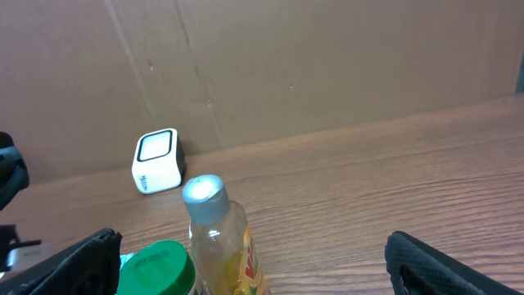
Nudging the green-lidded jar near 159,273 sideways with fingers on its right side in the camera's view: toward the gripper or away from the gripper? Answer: away from the gripper
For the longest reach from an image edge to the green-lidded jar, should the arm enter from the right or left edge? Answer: right
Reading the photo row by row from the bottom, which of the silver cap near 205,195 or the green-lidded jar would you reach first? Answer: the green-lidded jar
